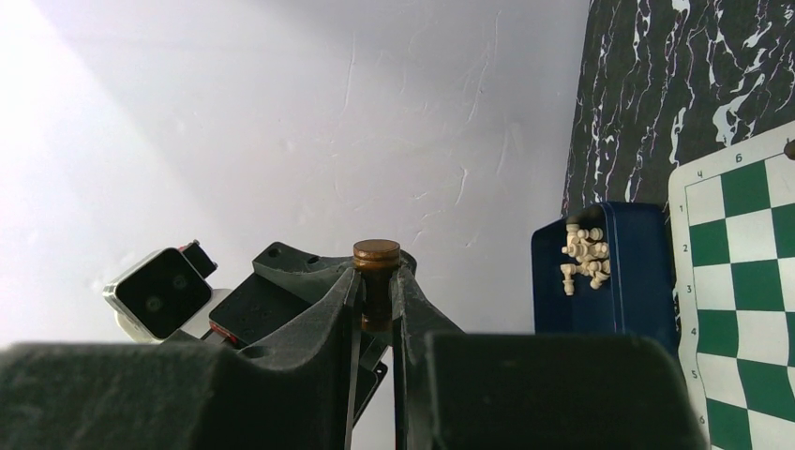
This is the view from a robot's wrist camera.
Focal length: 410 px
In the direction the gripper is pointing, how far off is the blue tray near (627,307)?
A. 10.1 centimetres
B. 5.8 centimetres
A.

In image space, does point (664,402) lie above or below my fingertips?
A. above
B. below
B.

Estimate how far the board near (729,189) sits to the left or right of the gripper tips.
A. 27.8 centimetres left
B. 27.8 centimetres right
B.

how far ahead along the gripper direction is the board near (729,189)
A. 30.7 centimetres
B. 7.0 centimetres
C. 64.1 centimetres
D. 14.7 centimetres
D.

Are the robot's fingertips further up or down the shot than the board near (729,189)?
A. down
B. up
A.

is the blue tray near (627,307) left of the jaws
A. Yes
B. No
B.

